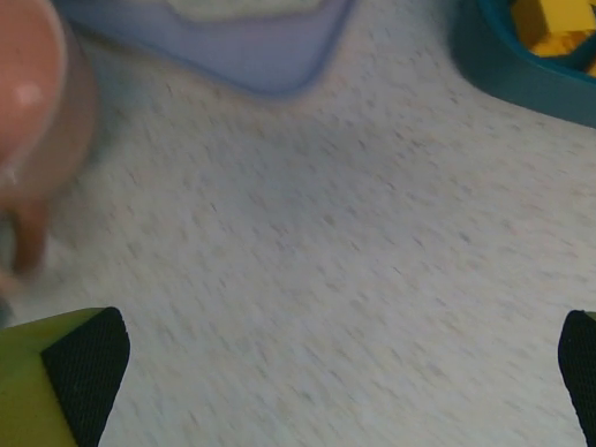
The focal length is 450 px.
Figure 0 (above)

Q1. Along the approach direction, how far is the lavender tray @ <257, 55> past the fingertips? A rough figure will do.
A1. 206 mm forward.

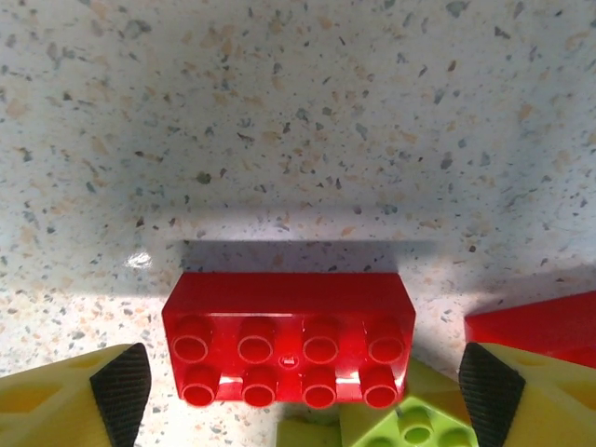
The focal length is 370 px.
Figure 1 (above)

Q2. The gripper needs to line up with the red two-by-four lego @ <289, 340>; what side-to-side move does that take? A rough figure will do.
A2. 4 mm left to line up with the red two-by-four lego @ <289, 340>.

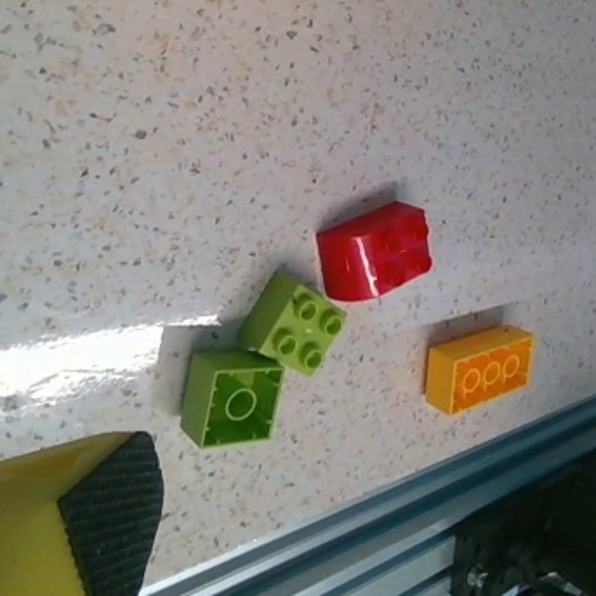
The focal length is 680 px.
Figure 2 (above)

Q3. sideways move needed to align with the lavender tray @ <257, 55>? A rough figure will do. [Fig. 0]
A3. Should be 53 mm left.

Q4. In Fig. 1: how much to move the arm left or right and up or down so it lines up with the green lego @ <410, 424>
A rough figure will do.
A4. It needs 30 mm right and 23 mm down.

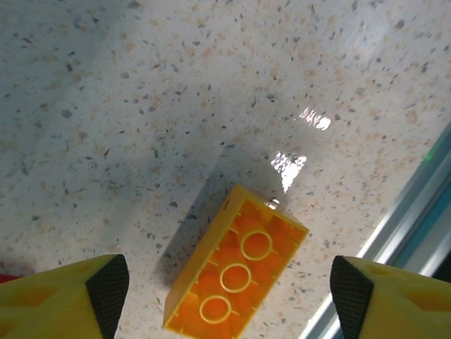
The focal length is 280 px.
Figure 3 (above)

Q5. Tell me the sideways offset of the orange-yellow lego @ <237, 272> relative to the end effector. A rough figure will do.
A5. 3 mm right or so.

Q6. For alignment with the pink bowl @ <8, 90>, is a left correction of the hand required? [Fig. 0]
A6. Yes

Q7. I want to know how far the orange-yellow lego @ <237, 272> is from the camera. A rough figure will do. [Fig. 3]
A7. The camera is 112 mm from the orange-yellow lego @ <237, 272>.

